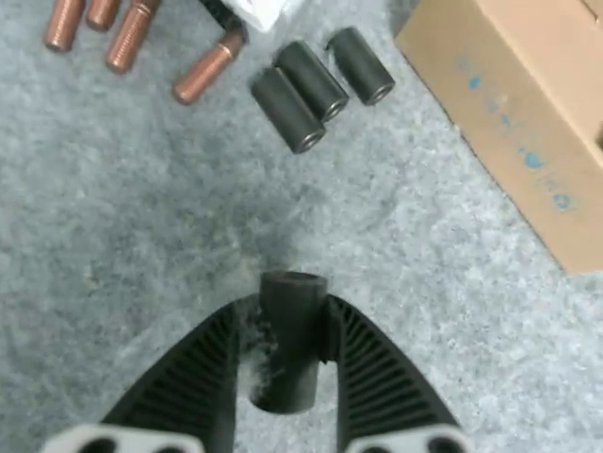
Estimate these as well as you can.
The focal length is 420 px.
Of the black sleeve at 289,284 and the point at 532,180, the one farther from the camera is the point at 532,180.
Of the point at 188,389 and the point at 387,175, the one farther from the camera is the point at 387,175.
Of the point at 212,385 and the point at 176,302, the one farther from the camera is the point at 176,302.
Of the point at 497,379 and the point at 417,388, the one farther from the camera is the point at 497,379.
The point at 176,302 and the black sleeve at 289,284 sit about 7.1 centimeters from each other.
The point at 497,379 and the point at 532,180 sit about 9.4 centimeters from each other.
The actual distance between the point at 387,175 and the point at 188,389 is close to 14.3 centimeters.
